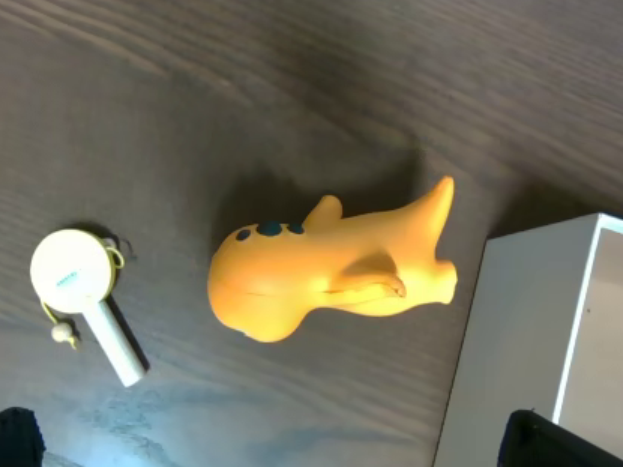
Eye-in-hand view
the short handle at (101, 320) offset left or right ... Left 4 in
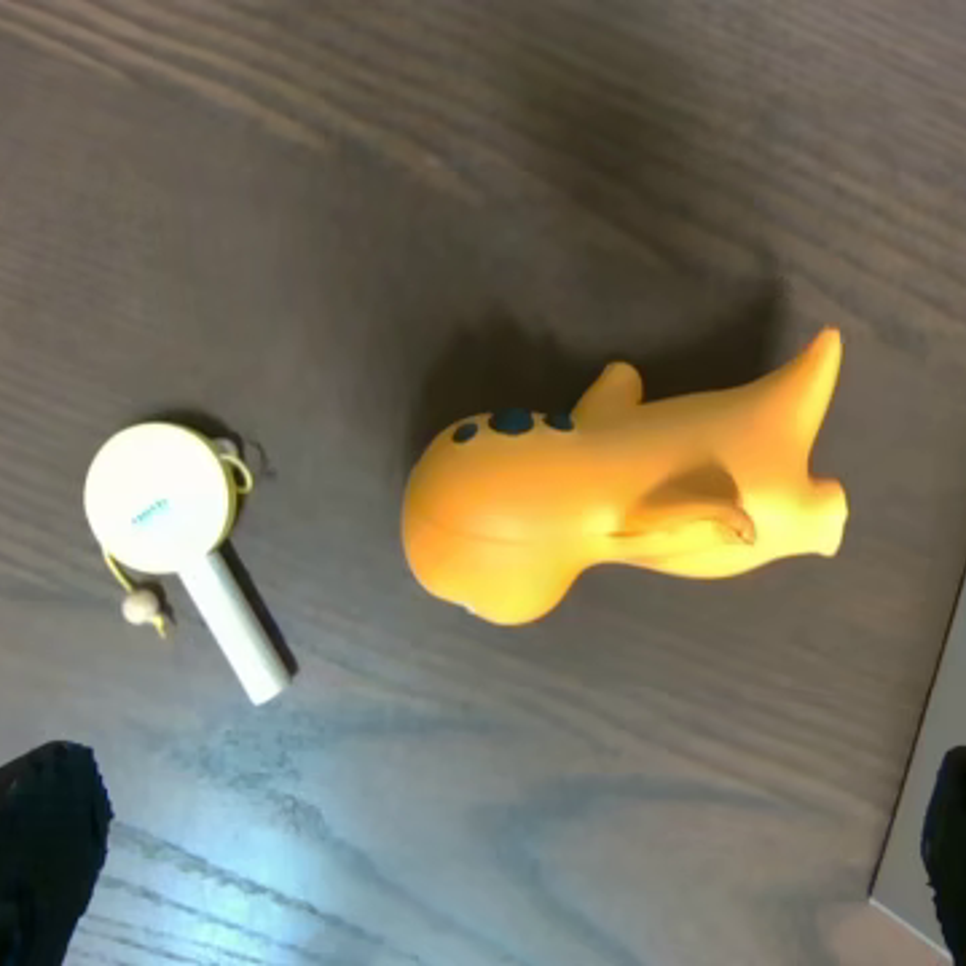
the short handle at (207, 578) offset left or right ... Left 4 in
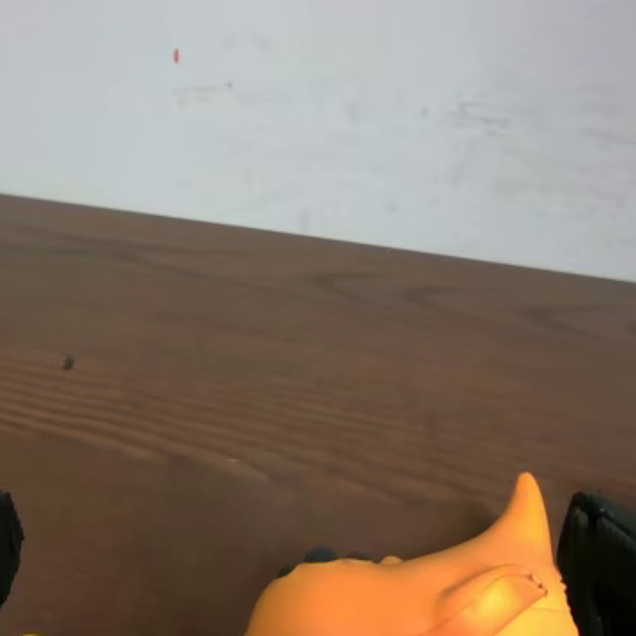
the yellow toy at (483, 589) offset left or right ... Right 3 in
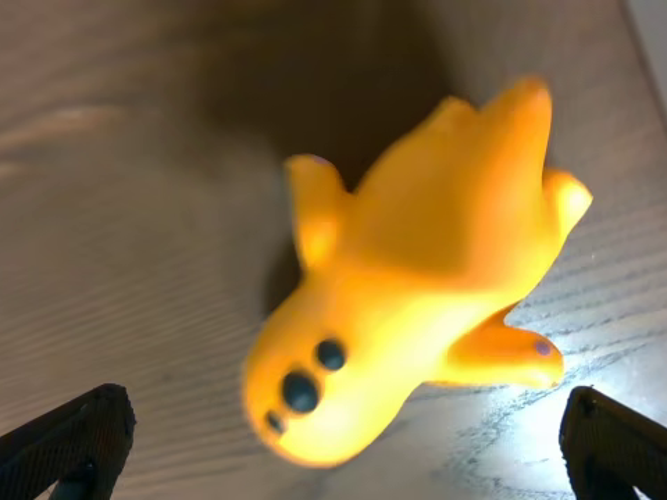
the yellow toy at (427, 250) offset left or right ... Right 1 in
